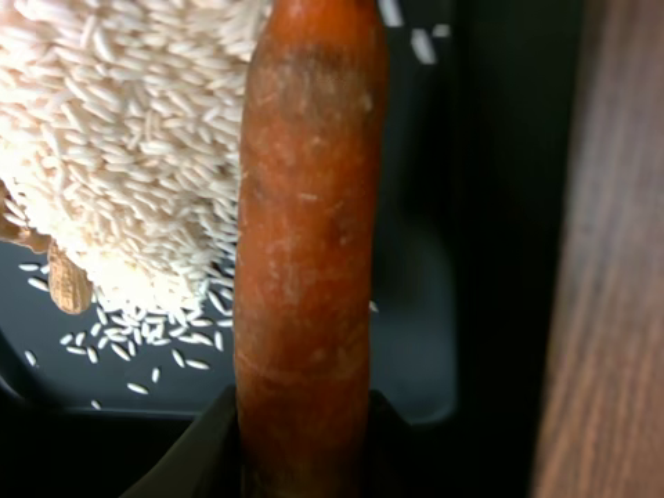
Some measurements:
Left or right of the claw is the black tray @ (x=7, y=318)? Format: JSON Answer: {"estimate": "left"}
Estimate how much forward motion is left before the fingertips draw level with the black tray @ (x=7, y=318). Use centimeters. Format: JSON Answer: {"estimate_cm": 5.4}
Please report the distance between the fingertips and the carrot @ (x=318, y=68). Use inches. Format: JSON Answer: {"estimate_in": 2.7}
